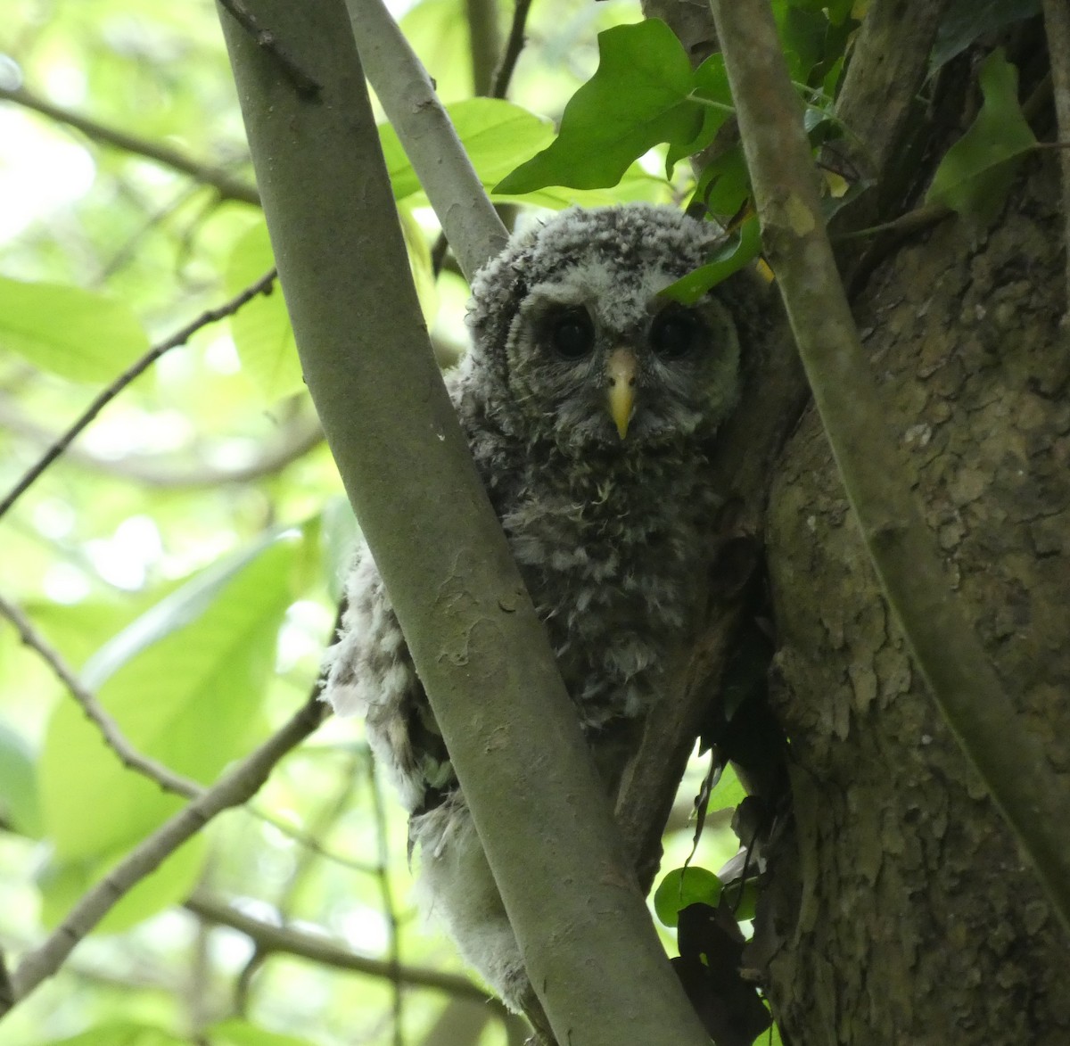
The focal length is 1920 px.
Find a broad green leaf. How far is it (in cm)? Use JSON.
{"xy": [168, 704], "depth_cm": 72.8}
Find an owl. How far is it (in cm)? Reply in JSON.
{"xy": [569, 513], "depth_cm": 59.2}
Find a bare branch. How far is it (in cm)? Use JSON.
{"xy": [331, 951], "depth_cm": 77.6}
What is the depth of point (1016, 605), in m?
0.462
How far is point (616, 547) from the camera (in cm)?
59.0
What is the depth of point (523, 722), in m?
0.470
